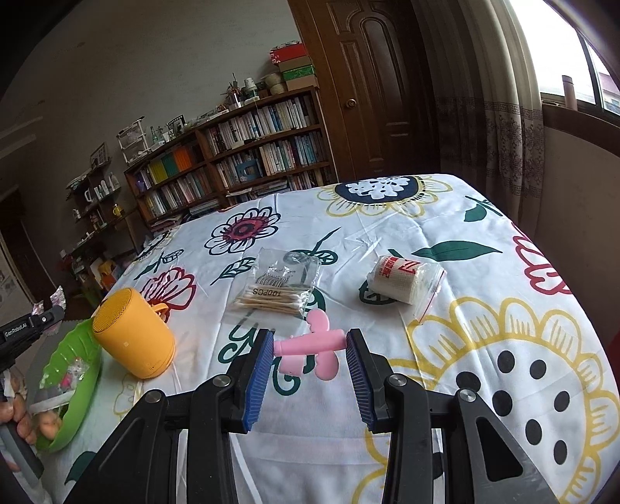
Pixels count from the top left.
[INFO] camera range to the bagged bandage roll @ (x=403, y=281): 7.3 inches
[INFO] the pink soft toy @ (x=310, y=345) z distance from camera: 4.8 inches
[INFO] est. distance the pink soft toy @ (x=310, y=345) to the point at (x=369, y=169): 67.2 inches
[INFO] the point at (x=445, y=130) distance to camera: 45.2 inches
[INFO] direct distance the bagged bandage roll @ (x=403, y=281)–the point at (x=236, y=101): 63.0 inches
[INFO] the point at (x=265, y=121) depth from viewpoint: 50.9 inches
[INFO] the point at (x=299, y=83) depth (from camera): 44.1 inches
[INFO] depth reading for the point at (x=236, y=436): 5.6 inches
